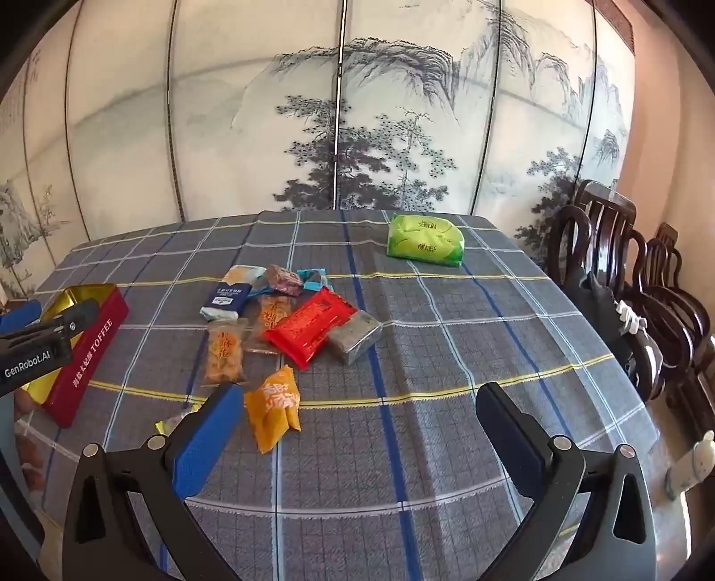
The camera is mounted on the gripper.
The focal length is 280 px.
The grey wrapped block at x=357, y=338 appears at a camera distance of 309mm.
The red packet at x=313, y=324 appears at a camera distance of 327mm.
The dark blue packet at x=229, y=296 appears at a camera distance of 362mm.
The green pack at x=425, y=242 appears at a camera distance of 486mm.
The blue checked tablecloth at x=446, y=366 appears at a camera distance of 320mm.
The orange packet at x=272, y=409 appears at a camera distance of 219mm.
